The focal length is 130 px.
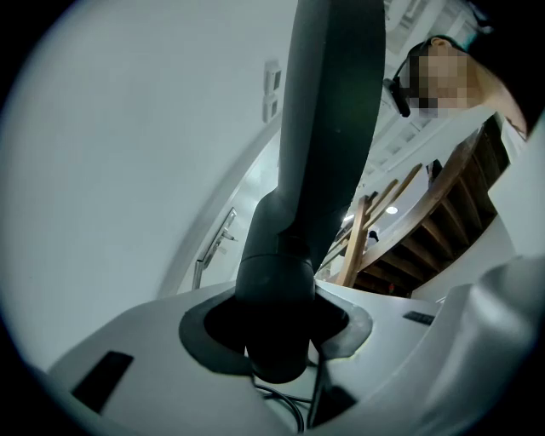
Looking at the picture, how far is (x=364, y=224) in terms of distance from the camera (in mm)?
1454

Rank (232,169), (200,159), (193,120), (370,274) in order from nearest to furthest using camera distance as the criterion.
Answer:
(193,120), (200,159), (232,169), (370,274)

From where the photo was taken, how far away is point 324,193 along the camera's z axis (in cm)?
6.3

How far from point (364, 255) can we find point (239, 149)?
167.0 centimetres

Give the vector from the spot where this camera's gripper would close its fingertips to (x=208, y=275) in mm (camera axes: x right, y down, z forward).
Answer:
(-355, 264, 506)

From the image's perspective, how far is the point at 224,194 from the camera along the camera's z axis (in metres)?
0.404

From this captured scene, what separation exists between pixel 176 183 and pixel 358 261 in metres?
1.735

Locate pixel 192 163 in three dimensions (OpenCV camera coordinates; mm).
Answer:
(-166, -109, 230)

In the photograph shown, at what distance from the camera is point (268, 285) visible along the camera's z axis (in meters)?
0.062

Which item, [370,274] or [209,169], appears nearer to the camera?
[209,169]

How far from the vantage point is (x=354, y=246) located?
1.375m

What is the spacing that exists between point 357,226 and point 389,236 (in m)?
0.470

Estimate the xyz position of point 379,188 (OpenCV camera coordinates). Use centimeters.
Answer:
(141.8, -37.3, 140.5)

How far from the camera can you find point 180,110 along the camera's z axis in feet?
0.456

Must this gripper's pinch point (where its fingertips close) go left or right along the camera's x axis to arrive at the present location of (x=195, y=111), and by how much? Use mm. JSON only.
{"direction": "left", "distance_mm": 141}

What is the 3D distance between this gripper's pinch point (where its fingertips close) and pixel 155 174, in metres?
0.238

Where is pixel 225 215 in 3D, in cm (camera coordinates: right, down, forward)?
(-20.2, -0.3, 53.0)

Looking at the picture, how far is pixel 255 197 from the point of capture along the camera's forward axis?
0.886 metres

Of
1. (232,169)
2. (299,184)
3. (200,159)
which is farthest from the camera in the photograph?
(232,169)

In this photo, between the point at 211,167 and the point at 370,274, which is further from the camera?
the point at 370,274

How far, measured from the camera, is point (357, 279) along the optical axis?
4.317 ft

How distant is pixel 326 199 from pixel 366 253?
1708 mm

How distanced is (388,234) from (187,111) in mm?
1698

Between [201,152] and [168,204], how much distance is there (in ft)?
0.421

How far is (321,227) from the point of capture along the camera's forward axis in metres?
0.078

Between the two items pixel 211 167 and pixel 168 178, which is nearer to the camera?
pixel 168 178

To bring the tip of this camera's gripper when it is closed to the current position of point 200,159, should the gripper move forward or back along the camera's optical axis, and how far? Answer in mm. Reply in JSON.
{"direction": "forward", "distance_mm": 137}
